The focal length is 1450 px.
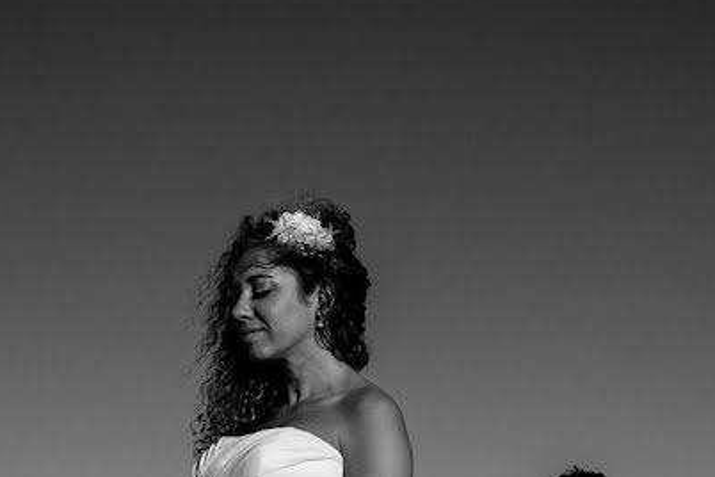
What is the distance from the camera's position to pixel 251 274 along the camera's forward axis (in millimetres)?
3167

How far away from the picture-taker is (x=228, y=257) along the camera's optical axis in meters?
3.36

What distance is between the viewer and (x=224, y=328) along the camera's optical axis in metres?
3.42

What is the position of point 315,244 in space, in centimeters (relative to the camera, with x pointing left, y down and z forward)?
(9, 1, 322)

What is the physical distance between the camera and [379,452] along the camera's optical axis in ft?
9.41

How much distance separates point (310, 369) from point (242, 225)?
16.5 inches

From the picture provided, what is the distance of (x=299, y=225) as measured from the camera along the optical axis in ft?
10.7

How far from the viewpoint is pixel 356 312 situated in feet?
10.8

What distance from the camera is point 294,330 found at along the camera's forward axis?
3.13 metres

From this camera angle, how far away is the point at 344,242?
130 inches

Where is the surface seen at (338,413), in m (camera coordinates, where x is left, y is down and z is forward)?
(0.04, 0.36, 3.00)

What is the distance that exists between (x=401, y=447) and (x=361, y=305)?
0.48 m

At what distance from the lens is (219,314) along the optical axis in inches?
141

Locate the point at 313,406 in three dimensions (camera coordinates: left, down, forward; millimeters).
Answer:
(93, 359, 3093)
